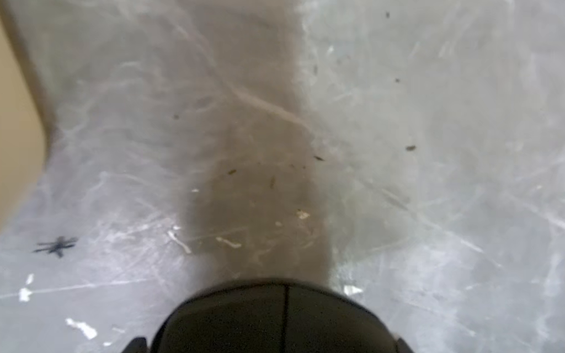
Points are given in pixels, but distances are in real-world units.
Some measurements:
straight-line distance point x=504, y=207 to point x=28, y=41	5.5 inches
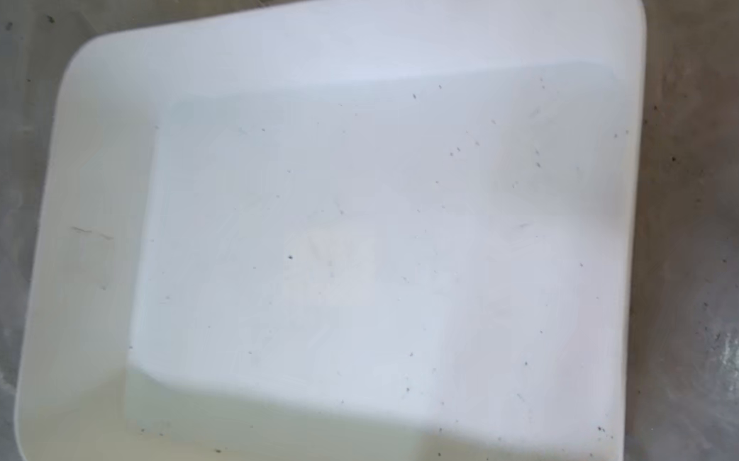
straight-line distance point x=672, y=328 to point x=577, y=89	3.7 inches
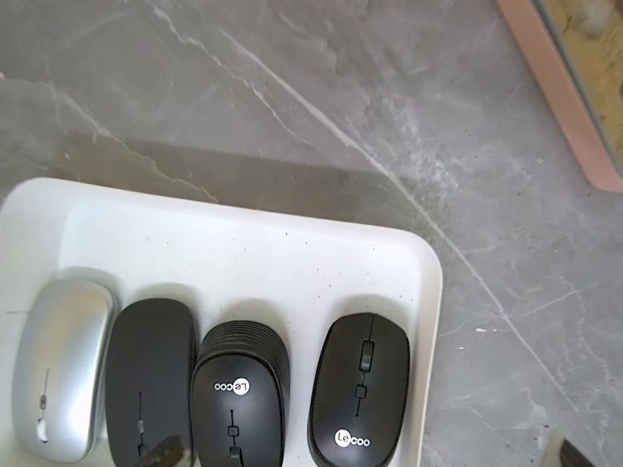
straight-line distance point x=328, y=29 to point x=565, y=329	9.8 inches
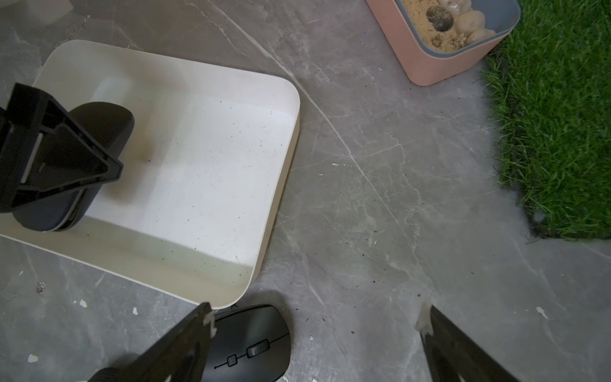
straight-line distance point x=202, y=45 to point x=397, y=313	13.8 inches
